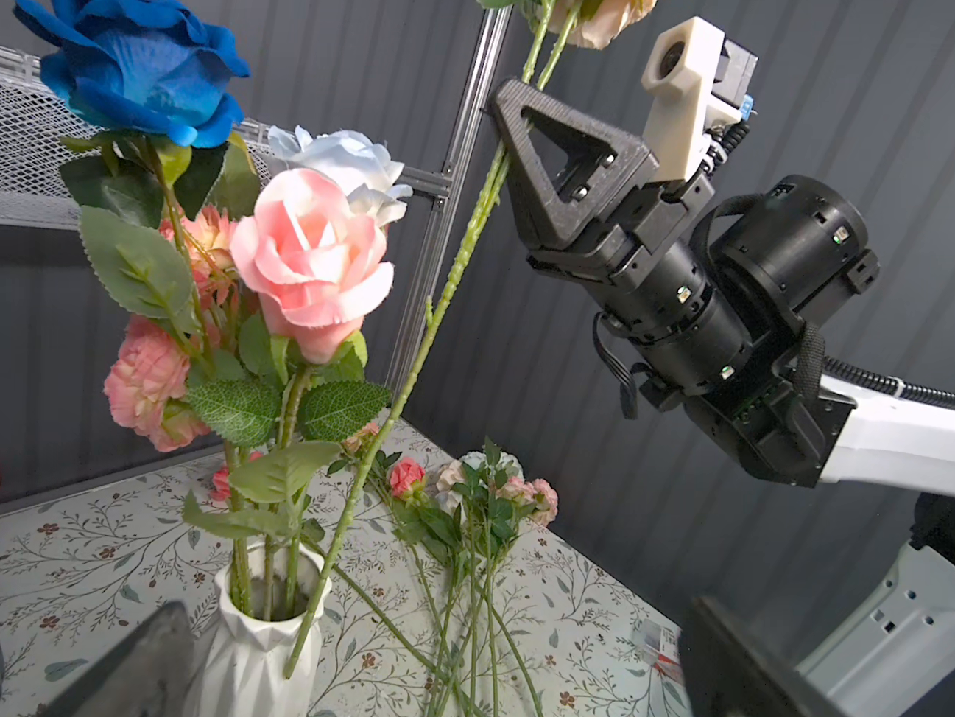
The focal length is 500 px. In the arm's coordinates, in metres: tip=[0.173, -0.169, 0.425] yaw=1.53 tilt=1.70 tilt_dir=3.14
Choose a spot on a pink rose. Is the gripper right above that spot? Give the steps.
Pink rose: pixel (313, 261)
Spot straight below the gripper: below the picture
Error right in the picture: about -0.050 m
Error up in the picture: about 0.090 m
Picture right, in the arm's axes = (cos(yaw), sin(yaw)) = (cos(1.53), sin(1.53)) = (0.041, 0.999)
Picture up, in the arm's axes = (-sin(yaw), cos(yaw)) = (-0.999, 0.041)
Move = error right * picture right + error up * picture up = -0.050 * (0.041, 0.999) + 0.090 * (-0.999, 0.041) = (-0.092, -0.046) m
Target = tip + move = (0.173, -0.169) + (-0.092, -0.046) = (0.081, -0.215) m
Length of the move = sqrt((-0.092)^2 + (-0.046)^2) = 0.103 m
Lined up (within 0.02 m)? 0.103 >= 0.02, so no
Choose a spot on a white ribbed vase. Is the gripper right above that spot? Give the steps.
White ribbed vase: pixel (255, 675)
Spot straight below the gripper: below the picture
Error right in the picture: about -0.052 m
Error up in the picture: about 0.147 m
Picture right, in the arm's axes = (cos(yaw), sin(yaw)) = (cos(1.53), sin(1.53)) = (0.041, 0.999)
Picture up, in the arm's axes = (-sin(yaw), cos(yaw)) = (-0.999, 0.041)
Move = error right * picture right + error up * picture up = -0.052 * (0.041, 0.999) + 0.147 * (-0.999, 0.041) = (-0.149, -0.046) m
Target = tip + move = (0.173, -0.169) + (-0.149, -0.046) = (0.024, -0.215) m
Length of the move = sqrt((-0.149)^2 + (-0.046)^2) = 0.156 m
Lined up (within 0.02 m)? 0.156 >= 0.02, so no
